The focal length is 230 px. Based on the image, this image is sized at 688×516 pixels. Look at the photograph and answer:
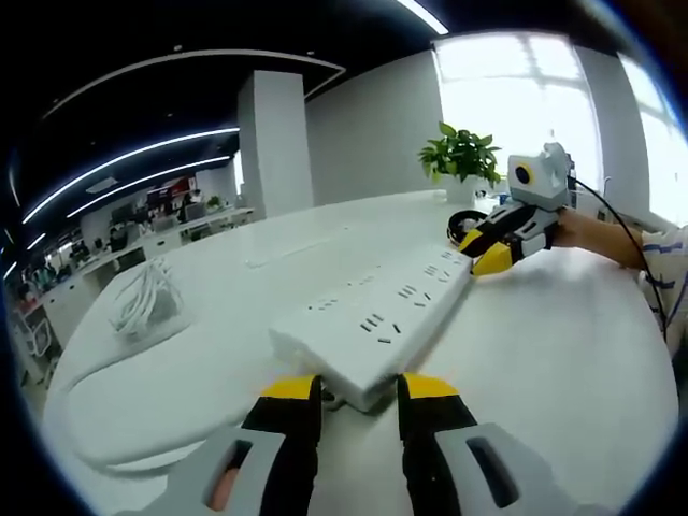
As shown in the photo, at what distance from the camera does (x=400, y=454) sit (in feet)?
0.274

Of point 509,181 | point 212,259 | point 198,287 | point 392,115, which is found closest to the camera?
point 509,181

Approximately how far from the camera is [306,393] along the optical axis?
0.087m

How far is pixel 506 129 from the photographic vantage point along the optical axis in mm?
1531

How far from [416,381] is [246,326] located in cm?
17.1

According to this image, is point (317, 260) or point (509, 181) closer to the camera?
point (509, 181)

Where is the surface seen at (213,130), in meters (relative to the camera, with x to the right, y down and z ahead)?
(-2.954, -2.934, 3.374)

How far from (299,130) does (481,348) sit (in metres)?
3.088

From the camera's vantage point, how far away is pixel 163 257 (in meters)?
0.560

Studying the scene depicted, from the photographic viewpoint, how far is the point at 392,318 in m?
0.149

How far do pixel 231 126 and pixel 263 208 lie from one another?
2.901m

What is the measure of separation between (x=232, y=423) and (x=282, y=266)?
0.268 metres

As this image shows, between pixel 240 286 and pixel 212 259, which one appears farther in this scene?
pixel 212 259

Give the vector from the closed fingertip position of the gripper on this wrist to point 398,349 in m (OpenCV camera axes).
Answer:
(0.027, -0.005, 0.001)

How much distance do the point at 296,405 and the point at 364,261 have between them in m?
0.264

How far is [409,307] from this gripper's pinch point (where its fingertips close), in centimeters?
6.0

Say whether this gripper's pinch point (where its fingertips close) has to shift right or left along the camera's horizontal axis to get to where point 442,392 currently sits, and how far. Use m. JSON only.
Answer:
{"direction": "right", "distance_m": 0.039}

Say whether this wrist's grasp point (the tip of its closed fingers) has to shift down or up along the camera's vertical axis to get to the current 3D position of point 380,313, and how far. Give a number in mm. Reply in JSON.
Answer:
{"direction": "up", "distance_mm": 22}

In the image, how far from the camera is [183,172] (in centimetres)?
405.9

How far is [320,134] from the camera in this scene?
315.5 cm

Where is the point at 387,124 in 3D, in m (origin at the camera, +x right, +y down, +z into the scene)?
(0.394, -1.800, 2.345)

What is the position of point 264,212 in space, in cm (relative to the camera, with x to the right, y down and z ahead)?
(-109.1, -71.5, 253.9)

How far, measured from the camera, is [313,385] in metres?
0.096

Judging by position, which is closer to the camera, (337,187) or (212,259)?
(212,259)

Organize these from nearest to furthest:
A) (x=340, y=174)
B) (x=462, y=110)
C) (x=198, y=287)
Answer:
1. (x=198, y=287)
2. (x=462, y=110)
3. (x=340, y=174)

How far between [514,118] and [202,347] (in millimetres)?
2607

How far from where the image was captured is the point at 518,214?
0.768 ft
